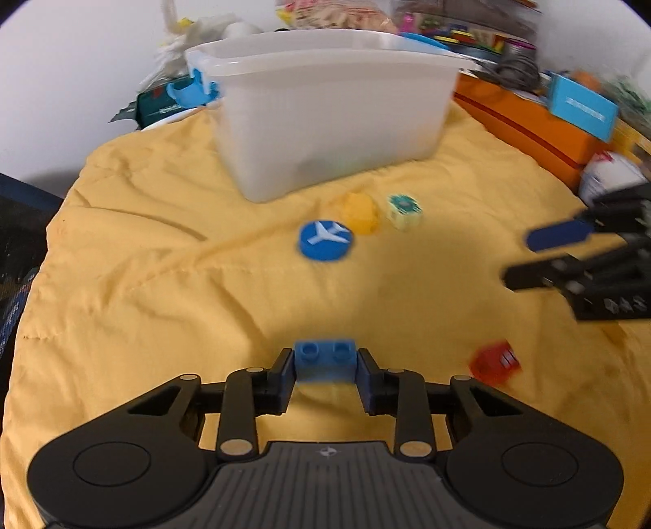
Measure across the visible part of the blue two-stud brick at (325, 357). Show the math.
Physical size ≈ 2.1 cm
Opposite edges: (325, 340), (325, 383)
Size in pixels = 383 - 340 = 43 px
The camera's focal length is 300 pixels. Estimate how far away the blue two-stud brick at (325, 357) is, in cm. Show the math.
Depth = focal length * physical size / size in pixels = 300 * 2.1 / 43 = 14.7 cm
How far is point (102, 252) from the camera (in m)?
0.212
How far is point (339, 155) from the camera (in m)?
0.269
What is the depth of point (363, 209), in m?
0.231
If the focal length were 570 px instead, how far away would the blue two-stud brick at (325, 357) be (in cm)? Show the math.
Depth = focal length * physical size / size in pixels = 570 * 2.1 / 43 = 27.8 cm
